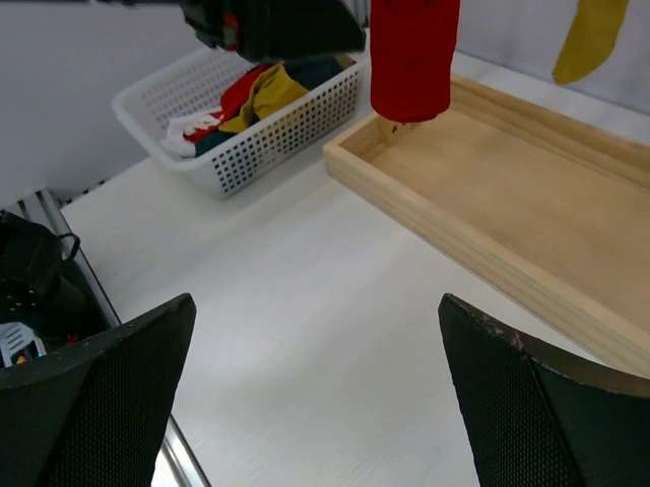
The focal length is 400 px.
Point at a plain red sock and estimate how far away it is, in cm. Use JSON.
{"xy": [413, 32], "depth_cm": 29.8}
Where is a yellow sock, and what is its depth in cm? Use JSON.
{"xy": [590, 43], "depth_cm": 38.4}
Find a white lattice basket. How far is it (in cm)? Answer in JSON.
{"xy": [188, 86], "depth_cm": 65.9}
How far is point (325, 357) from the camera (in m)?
0.408
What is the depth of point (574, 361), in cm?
8.6
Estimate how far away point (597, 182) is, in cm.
48.3
